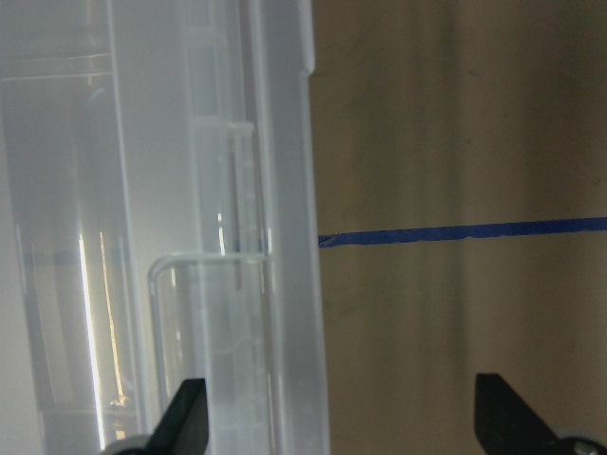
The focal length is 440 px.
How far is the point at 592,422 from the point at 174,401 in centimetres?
35.6

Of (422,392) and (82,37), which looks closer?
(82,37)

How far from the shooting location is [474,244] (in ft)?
1.081

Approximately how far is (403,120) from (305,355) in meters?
0.223

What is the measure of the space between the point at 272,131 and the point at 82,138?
23.5cm

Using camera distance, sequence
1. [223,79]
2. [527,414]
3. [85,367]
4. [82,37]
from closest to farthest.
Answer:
[527,414] → [223,79] → [82,37] → [85,367]

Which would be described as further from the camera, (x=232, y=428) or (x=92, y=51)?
(x=92, y=51)

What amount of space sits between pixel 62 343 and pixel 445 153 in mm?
318

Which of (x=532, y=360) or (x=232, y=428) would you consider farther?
(x=532, y=360)

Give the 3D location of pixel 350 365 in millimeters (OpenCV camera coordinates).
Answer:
(34, 106, 339)

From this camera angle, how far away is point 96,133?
313 millimetres

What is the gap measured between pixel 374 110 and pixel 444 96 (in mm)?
51

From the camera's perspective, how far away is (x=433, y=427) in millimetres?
345

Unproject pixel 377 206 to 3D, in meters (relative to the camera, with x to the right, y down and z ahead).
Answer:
(0.053, -0.016, 0.326)

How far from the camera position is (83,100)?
1.020 ft

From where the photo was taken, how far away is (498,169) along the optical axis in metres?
0.324

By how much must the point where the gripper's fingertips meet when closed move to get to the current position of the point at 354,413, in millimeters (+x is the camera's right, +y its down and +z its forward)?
(26, 87, 183)

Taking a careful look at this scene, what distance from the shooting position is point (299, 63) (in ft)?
0.438

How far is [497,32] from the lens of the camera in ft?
1.028

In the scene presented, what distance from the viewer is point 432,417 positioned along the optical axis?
344mm

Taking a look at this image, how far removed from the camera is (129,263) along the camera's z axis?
1.060 feet

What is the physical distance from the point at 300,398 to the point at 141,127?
0.239 meters

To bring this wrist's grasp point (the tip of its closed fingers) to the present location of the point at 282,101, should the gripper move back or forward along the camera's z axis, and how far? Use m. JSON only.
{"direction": "back", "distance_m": 0.026}

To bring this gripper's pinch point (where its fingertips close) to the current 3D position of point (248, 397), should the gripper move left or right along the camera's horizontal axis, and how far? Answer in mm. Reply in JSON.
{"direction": "left", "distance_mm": 33}

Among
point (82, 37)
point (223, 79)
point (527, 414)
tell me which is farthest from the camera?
point (82, 37)

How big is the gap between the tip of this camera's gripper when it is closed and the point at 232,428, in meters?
0.042

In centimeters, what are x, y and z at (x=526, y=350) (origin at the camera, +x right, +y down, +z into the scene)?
(17.0, 9.4, 33.8)
